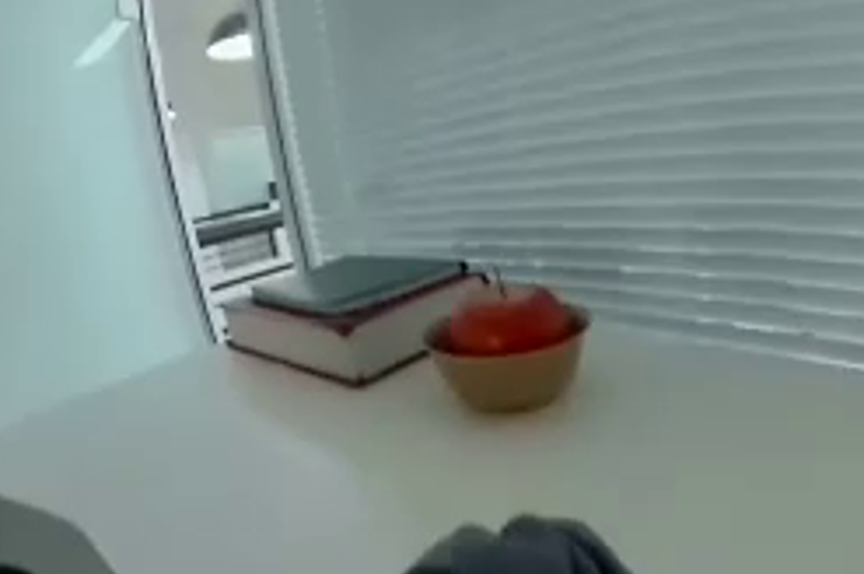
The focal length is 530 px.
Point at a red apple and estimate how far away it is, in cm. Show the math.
Pixel: (519, 320)
Edge pixels: (444, 328), (573, 313)
Span in the image = sqrt((573 - 444)**2 + (328 - 313)**2) = 130 px
Real span ~ 8.4 cm
Depth = focal length * real span / span in the image = 530 * 8.4 / 130 = 34.2 cm
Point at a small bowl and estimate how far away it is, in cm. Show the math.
Pixel: (487, 379)
Edge pixels: (437, 370), (580, 359)
Span in the image = sqrt((580 - 437)**2 + (370 - 359)**2) = 143 px
Real span ~ 9.1 cm
Depth = focal length * real span / span in the image = 530 * 9.1 / 143 = 33.7 cm
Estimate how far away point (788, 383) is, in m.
0.342
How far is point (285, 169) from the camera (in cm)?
91.5
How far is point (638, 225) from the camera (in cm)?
51.3
